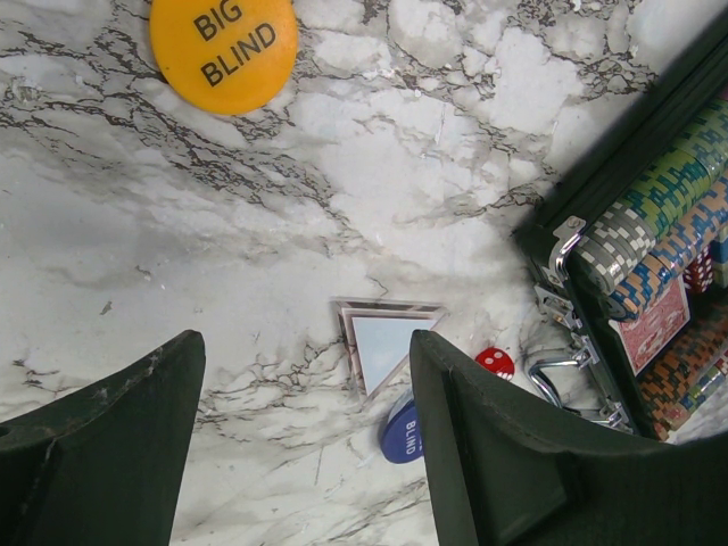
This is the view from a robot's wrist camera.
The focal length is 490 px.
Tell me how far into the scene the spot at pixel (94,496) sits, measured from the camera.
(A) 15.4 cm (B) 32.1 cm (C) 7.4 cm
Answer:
(C)
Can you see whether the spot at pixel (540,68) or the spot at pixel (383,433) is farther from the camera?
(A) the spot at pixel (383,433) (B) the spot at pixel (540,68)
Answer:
(A)
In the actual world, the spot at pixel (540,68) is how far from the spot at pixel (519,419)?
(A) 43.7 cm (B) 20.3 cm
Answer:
(B)
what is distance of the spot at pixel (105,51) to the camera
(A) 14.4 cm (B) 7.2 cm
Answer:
(A)
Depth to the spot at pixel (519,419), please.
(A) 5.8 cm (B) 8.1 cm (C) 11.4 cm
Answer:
(B)
